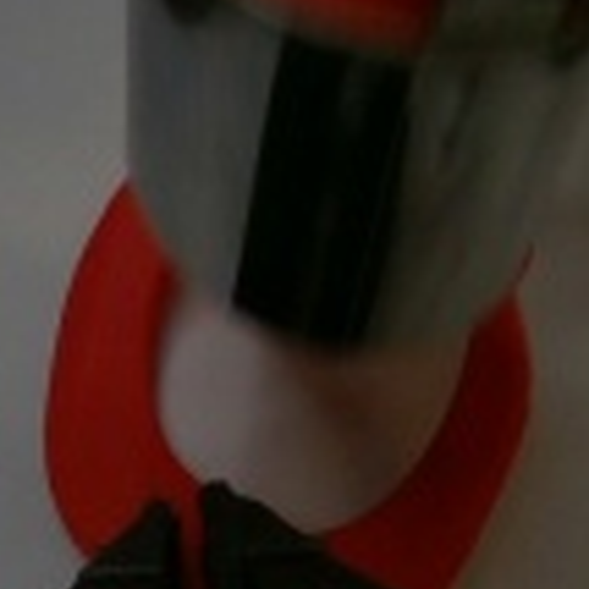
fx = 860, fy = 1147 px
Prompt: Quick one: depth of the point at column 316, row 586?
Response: 11.0 cm.

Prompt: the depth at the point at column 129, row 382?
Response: 14.1 cm.

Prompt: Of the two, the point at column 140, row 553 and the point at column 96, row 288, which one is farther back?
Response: The point at column 96, row 288.

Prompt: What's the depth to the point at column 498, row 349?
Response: 15.2 cm.

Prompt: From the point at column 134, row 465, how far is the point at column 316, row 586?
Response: 3.9 cm.

